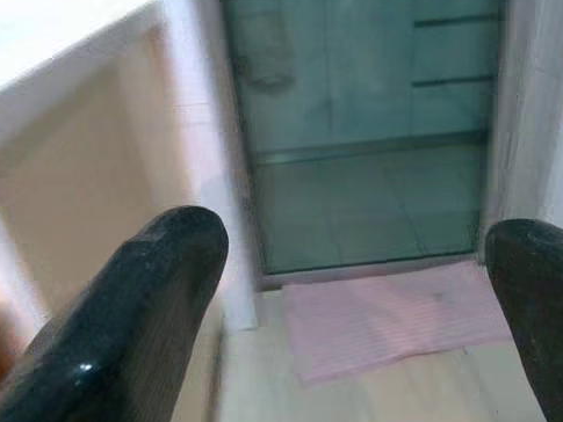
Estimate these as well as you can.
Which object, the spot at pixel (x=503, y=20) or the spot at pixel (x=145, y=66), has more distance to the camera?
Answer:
spot at pixel (x=503, y=20)
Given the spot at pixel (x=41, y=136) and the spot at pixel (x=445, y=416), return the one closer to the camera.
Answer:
spot at pixel (x=41, y=136)
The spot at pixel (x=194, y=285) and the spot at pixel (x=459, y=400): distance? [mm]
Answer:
1023
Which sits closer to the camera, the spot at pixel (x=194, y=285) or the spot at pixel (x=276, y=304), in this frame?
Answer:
spot at pixel (x=194, y=285)
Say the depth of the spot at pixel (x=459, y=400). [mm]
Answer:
959
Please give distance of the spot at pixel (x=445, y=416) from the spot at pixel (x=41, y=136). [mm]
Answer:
880
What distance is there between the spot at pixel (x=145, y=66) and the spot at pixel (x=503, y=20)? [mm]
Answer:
804
